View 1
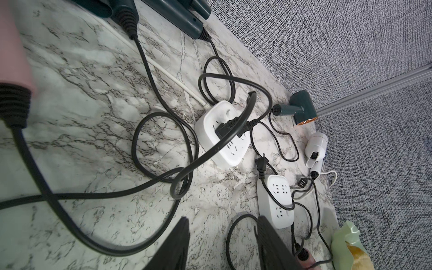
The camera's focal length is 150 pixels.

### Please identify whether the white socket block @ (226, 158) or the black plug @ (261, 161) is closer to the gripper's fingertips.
white socket block

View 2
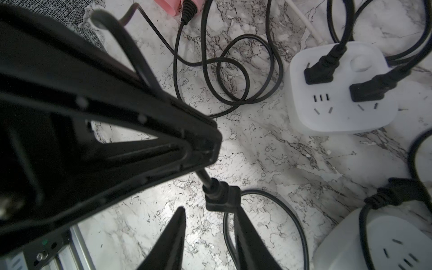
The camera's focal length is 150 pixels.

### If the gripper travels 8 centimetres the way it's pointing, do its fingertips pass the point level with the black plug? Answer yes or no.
no

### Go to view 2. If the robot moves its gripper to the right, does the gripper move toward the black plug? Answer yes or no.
yes

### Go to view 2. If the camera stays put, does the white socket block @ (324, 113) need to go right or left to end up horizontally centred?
left

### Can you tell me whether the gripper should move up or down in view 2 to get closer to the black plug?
up

